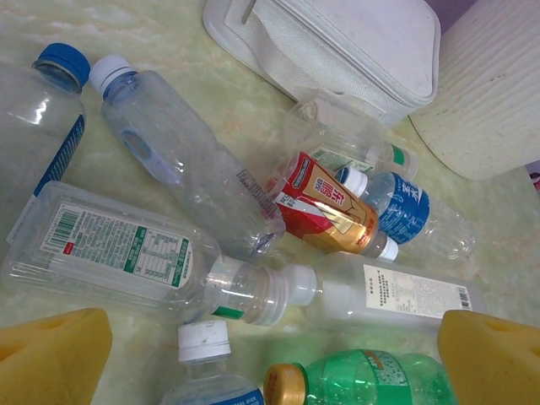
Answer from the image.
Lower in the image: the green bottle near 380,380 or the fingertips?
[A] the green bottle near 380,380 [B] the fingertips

A

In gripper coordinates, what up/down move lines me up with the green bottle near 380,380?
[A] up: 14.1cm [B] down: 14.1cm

B

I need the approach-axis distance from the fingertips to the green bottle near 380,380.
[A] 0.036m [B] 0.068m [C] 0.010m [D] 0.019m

B

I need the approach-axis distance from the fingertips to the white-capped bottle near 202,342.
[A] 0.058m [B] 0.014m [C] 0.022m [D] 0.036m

A

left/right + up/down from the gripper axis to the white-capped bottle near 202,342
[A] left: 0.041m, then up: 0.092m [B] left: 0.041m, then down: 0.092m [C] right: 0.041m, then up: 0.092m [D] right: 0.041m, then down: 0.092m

B

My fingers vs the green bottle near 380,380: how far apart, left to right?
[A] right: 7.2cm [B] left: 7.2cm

A

